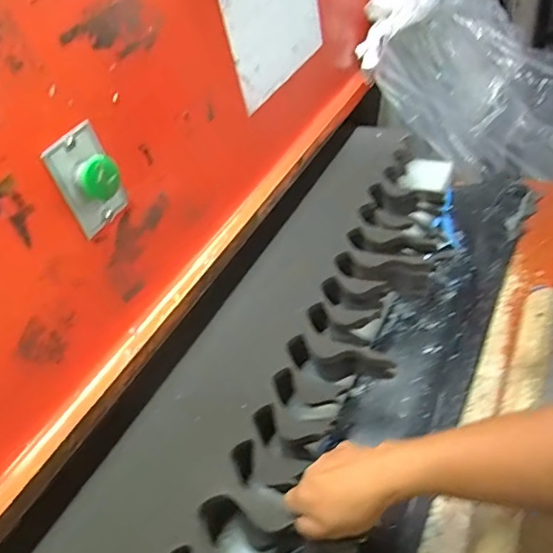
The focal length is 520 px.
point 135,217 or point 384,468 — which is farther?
point 135,217

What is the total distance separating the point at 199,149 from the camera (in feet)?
2.09

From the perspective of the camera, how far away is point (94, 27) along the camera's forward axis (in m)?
0.49

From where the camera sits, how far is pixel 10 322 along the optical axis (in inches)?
18.26

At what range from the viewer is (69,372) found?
52.5 centimetres

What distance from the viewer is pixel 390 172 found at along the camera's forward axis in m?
0.88

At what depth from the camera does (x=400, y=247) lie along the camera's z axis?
2.526 feet

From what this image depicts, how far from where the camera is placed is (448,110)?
944mm

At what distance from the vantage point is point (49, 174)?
47.0 cm

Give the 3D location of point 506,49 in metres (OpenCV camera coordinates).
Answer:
(0.406, -0.399, 0.920)

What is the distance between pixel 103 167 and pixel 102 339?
7.01 inches

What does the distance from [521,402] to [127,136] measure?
50.7cm

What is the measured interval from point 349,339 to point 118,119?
1.195 feet

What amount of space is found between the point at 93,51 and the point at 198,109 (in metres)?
0.16

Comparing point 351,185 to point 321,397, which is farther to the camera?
point 351,185

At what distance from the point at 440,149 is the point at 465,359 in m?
0.47

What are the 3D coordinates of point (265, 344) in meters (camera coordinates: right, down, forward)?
(-0.013, 0.087, 0.646)

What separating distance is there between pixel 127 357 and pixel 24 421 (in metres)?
0.12

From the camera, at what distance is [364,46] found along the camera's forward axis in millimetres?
985

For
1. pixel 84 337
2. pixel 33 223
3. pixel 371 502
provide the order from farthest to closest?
pixel 84 337 → pixel 33 223 → pixel 371 502

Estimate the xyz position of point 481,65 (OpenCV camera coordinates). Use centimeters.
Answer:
(36.8, -37.5, 93.3)

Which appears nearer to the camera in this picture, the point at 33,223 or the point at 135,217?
the point at 33,223

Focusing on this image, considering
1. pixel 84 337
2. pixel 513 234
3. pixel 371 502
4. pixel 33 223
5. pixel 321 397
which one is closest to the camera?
pixel 371 502
